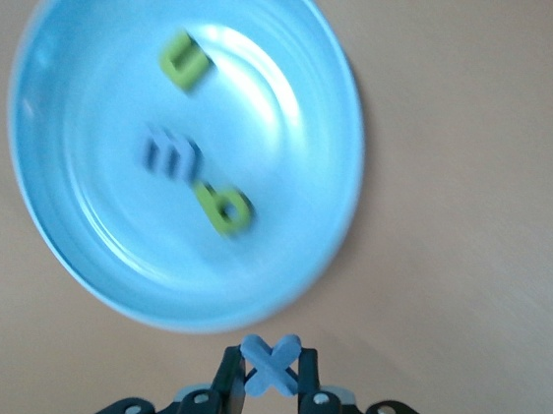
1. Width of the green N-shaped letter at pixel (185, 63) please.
2.5cm
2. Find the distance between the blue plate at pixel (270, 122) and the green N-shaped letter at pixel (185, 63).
5.6cm
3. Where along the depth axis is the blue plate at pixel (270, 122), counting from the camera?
20.2cm
